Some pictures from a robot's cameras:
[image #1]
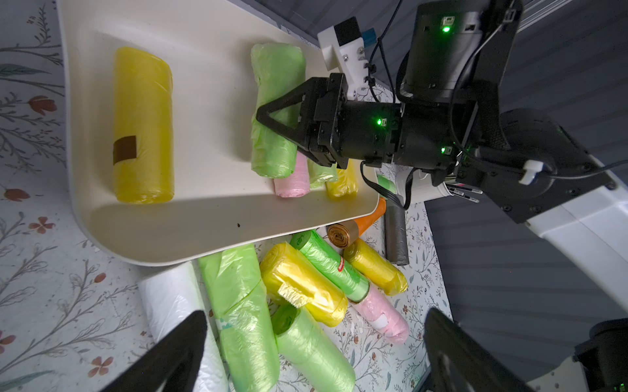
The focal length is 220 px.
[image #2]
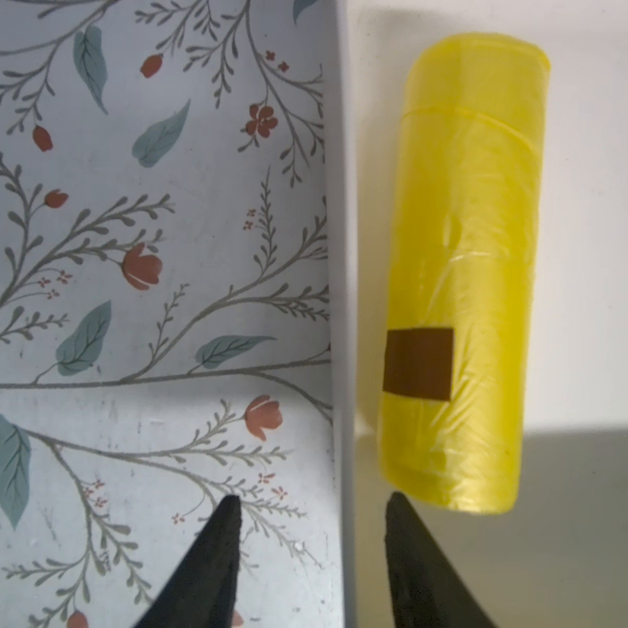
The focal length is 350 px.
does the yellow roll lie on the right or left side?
right
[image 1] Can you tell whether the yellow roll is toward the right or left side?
left
